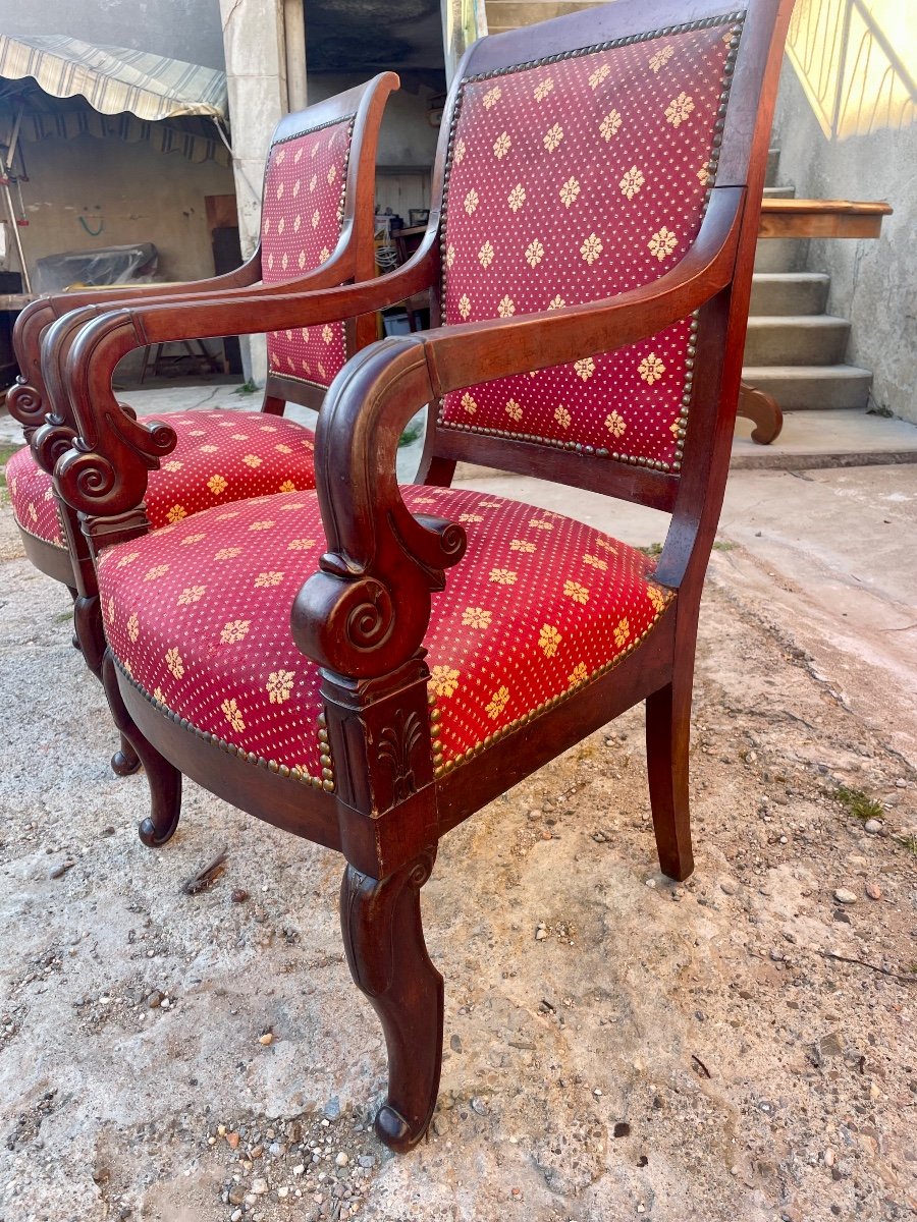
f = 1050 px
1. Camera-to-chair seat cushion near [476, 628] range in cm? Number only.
93.4
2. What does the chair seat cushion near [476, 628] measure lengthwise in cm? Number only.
52.8
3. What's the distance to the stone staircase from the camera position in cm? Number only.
387.3
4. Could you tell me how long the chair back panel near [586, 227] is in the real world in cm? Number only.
45.1
